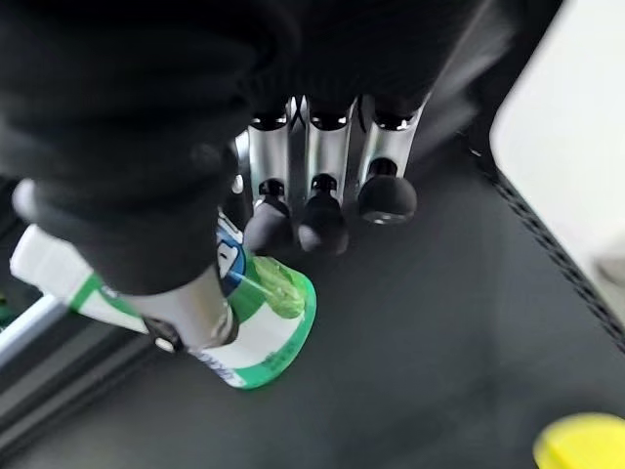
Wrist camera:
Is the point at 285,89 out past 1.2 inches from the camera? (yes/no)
Yes
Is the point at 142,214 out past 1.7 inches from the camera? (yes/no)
Yes
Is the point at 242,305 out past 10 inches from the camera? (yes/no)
No
